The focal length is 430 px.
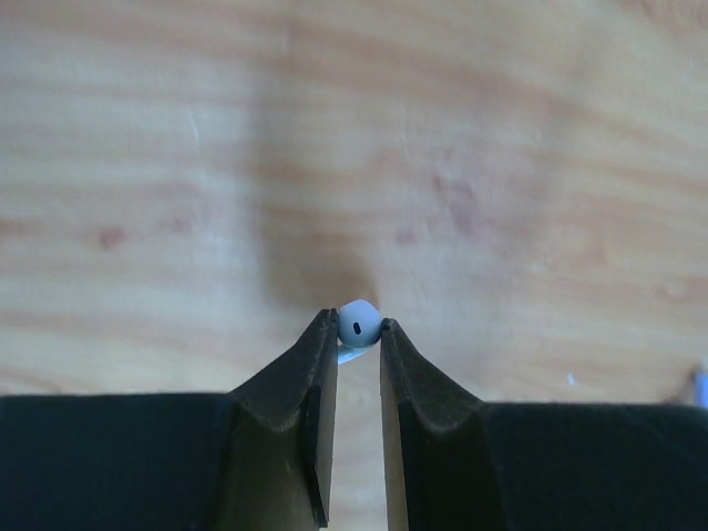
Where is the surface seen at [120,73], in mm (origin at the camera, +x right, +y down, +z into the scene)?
(-64, -53, 119)

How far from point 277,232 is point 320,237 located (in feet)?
0.047

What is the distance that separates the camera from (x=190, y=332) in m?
0.154

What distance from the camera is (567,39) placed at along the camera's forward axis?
0.129 meters

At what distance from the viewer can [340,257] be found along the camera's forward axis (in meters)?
0.149

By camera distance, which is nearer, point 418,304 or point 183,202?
point 183,202

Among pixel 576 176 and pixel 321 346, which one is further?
pixel 576 176

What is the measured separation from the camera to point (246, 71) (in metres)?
0.123

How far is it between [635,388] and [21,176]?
0.249 metres

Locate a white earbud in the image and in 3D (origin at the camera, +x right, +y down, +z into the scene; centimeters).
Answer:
(359,320), at (0.2, 1.8, 14.4)

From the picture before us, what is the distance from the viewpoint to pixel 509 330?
0.560 feet

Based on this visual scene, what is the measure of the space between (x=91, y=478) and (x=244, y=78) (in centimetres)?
11.6

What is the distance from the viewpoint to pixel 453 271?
157 millimetres

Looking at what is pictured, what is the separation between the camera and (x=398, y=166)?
13.9 centimetres

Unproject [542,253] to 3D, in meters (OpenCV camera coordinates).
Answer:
(0.070, -0.004, 0.158)

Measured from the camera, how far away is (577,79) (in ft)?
0.441

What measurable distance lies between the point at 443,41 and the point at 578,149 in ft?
0.193
